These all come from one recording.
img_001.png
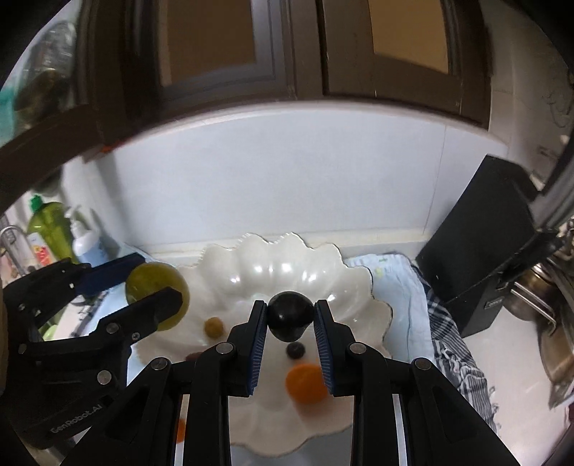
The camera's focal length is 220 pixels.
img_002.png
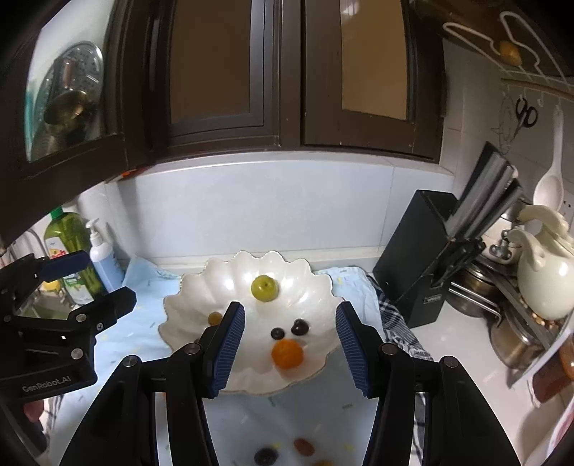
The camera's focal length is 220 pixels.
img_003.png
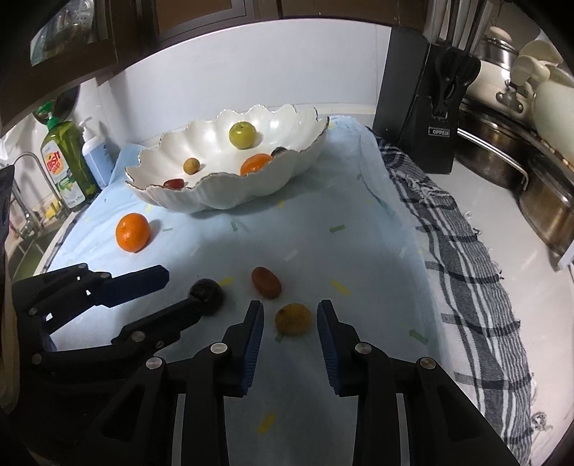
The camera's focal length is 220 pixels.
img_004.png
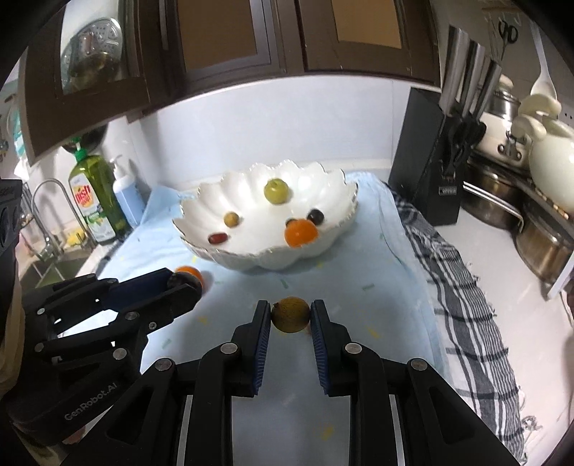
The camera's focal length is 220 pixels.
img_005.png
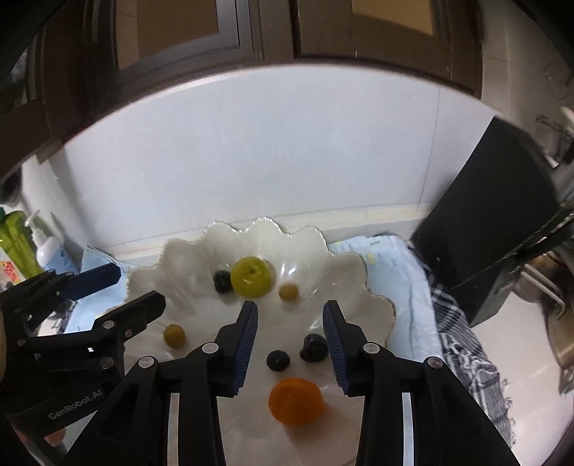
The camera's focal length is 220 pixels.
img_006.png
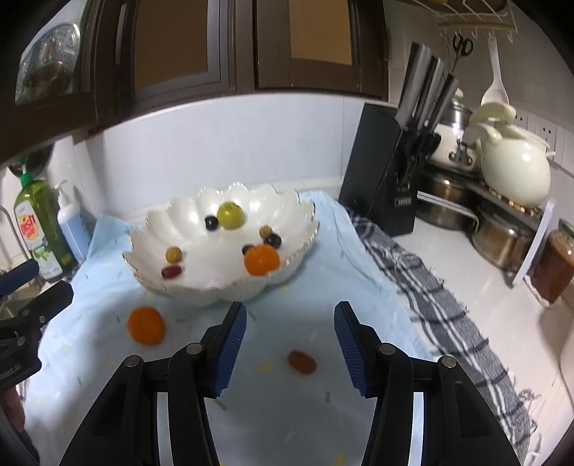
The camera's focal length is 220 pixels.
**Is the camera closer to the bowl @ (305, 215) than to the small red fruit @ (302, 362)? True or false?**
False

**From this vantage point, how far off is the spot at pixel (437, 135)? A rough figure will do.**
0.25 m

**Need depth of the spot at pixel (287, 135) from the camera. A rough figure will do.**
0.41 m

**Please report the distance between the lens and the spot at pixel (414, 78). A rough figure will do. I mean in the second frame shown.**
0.33 m

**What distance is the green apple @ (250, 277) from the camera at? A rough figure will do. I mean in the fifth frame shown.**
0.23 m

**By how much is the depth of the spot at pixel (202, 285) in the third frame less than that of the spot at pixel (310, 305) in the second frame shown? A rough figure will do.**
0.22 m

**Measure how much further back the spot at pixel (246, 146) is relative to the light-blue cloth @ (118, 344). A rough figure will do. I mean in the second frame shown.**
0.15 m

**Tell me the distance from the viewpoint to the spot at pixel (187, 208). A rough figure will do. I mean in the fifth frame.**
0.26 m

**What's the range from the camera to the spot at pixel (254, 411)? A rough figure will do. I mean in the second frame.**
0.23 m

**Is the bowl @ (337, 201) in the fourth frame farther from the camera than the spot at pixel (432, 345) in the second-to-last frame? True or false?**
True

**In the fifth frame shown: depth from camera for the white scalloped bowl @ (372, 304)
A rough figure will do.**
0.18 m

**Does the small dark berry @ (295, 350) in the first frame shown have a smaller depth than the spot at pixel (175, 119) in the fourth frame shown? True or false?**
True

